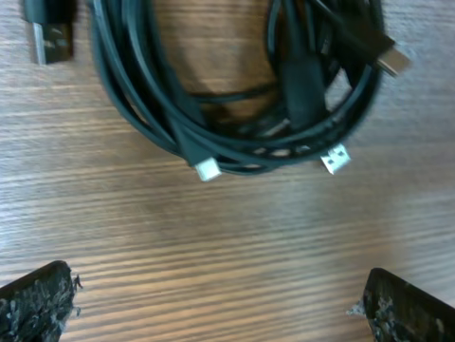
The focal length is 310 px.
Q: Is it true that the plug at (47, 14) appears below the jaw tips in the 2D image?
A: No.
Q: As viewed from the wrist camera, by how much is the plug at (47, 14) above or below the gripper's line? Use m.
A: It's 0.074 meters up.
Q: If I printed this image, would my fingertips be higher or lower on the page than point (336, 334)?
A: In the image, the fingertips appear higher than point (336, 334).
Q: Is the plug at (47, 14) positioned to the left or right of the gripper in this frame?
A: I'd say left.
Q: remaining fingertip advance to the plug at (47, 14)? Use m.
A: 0.031 meters from the fingertips.
